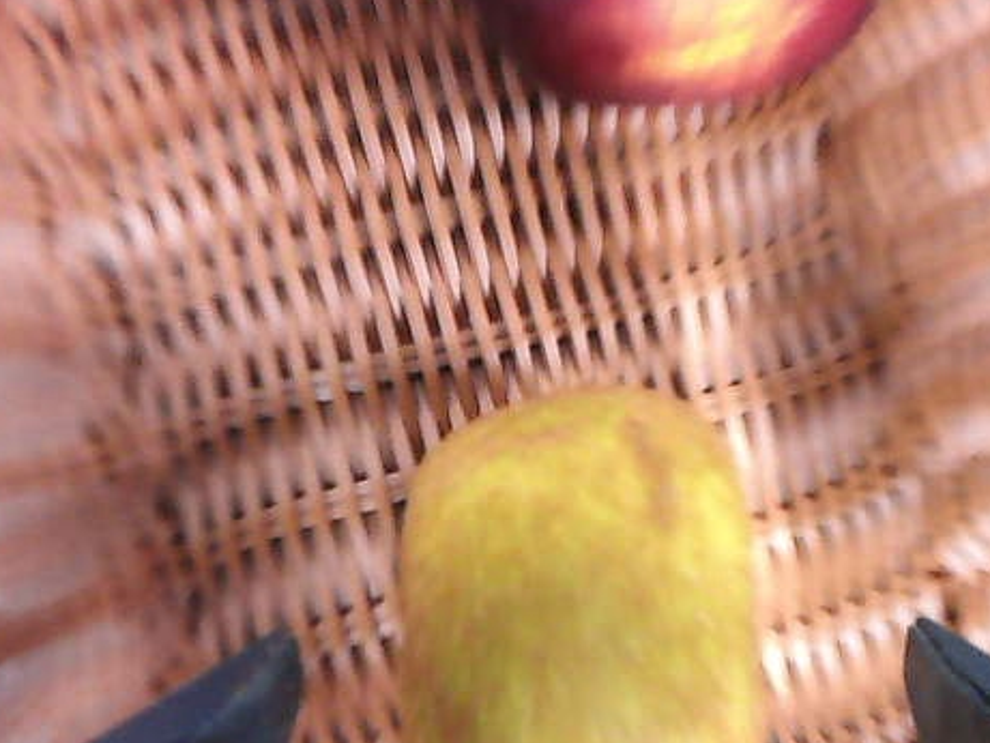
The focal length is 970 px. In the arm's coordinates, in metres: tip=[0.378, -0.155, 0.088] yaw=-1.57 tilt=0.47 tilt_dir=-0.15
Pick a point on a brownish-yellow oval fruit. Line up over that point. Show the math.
Brownish-yellow oval fruit: pixel (580, 634)
Spot straight below the gripper: (612, 649)
Error right in the image ≈ -0.004 m
Error up in the image ≈ 0.002 m
Image right, in the arm's axes = (cos(yaw), sin(yaw)) = (cos(-1.57), sin(-1.57)) = (0.001, -1.000)
Image up, in the arm's axes = (-sin(yaw), cos(yaw)) = (1.000, 0.001)
Move = error right × image right + error up × image up = -0.004 × (0.001, -1.000) + 0.002 × (1.000, 0.001) = (0.002, 0.004) m
Target = tip + move = (0.378, -0.155) + (0.002, 0.004) = (0.380, -0.151) m
Length of the move = √(0.002² + 0.004²) = 0.004 m
Lined up before the move (within 0.02 m)? 0.004 < 0.02, so yes
